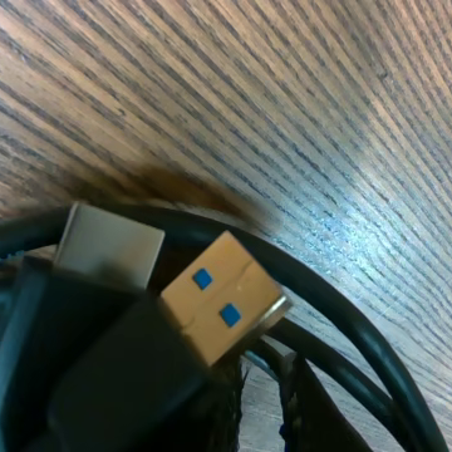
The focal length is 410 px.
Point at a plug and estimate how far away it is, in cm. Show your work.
Location: (224, 300)
Endpoints: (184, 336), (261, 267)
Apparent span = √((261 - 184)² + (336 - 267)²) = 103 px
Actual span ≈ 1.6 cm
Distance from the camera = focal length × actual span / apparent span = 410 × 1.6 / 103 = 6.4 cm
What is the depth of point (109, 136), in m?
0.068
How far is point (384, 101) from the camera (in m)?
0.085
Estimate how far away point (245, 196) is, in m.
0.084
